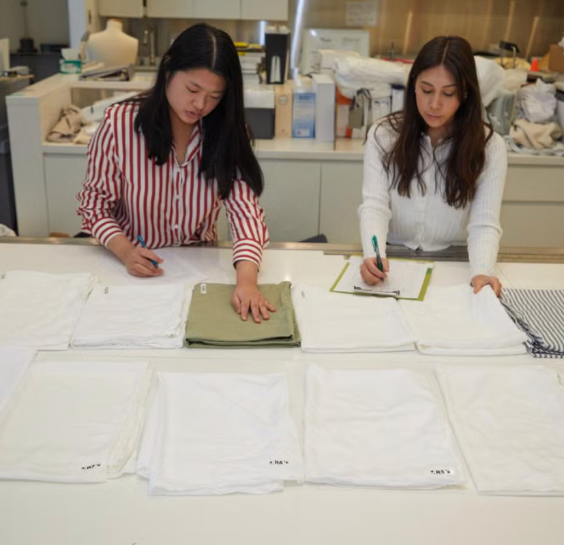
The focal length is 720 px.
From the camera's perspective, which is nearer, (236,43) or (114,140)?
(114,140)

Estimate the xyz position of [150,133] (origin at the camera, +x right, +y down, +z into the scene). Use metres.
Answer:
(-0.30, -0.32, 1.66)

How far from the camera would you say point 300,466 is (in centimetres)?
104

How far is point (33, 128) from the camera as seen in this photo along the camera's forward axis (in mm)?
2935

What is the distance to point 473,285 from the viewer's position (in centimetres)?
161

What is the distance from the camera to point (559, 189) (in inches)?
124

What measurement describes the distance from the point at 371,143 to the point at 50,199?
1695mm

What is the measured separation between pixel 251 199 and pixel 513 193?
1.77 meters

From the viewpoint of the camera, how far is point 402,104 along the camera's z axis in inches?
122

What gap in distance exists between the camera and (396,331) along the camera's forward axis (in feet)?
4.65

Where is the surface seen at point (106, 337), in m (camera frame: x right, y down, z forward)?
(-0.33, 0.12, 1.36)

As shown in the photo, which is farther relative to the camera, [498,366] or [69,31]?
[69,31]

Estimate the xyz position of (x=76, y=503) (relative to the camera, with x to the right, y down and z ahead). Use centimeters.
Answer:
(-28, 31, 97)

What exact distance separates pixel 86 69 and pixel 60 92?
423 millimetres

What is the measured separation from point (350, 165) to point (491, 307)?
162 cm

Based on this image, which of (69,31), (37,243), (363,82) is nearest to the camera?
(37,243)

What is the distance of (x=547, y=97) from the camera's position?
3155mm

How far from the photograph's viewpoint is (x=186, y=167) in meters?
1.74

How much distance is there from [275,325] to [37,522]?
622mm

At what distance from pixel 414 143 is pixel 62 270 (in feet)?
3.03

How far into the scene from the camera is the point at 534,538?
3.07ft

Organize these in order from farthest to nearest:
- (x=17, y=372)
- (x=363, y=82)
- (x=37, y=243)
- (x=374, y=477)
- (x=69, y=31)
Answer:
(x=69, y=31) → (x=363, y=82) → (x=37, y=243) → (x=17, y=372) → (x=374, y=477)

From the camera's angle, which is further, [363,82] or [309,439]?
[363,82]
